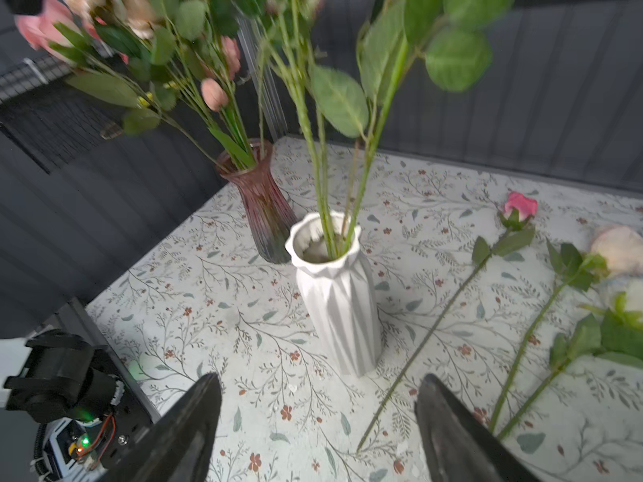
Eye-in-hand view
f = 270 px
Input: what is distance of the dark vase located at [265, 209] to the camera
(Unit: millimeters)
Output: The depth is 473 mm.
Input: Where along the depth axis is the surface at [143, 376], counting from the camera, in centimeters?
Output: I'd say 46.4 cm.
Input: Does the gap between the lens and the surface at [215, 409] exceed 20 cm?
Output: Nope
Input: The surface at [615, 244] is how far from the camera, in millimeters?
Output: Approximately 388 mm.
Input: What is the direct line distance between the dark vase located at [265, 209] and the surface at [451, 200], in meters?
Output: I'd say 0.386 m.
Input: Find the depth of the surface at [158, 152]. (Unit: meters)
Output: Looks like 0.680 m.
